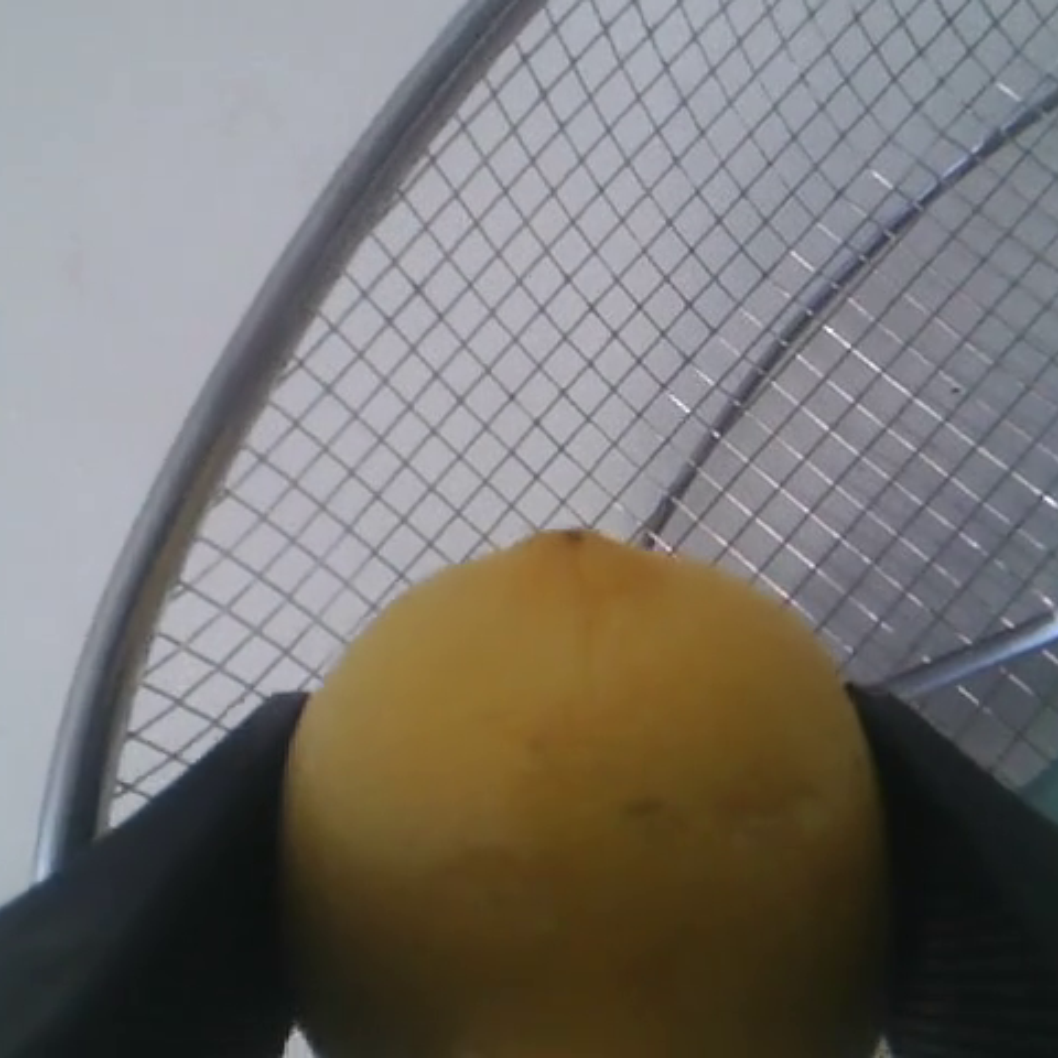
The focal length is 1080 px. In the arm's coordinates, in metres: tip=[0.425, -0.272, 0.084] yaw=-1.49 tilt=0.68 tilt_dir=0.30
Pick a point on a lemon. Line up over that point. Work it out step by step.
Lemon: pixel (585, 814)
Spot straight below the gripper: (583, 769)
Error right in the picture ≈ 0.007 m
Error up in the picture ≈ -0.005 m
Picture right, in the arm's axes = (cos(yaw), sin(yaw)) = (cos(-1.49), sin(-1.49)) = (0.081, -0.997)
Picture up, in the arm's axes = (-sin(yaw), cos(yaw)) = (0.997, 0.081)
Move = error right * picture right + error up * picture up = 0.007 * (0.081, -0.997) + (-0.005) * (0.997, 0.081) = (-0.004, -0.007) m
Goal = tip + move = (0.425, -0.272) + (-0.004, -0.007) = (0.421, -0.279) m
Distance to move = sqrt((-0.004)^2 + (-0.007)^2) = 0.008 m
Lined up before moving (within 0.02 m)? 0.008 < 0.02, so yes
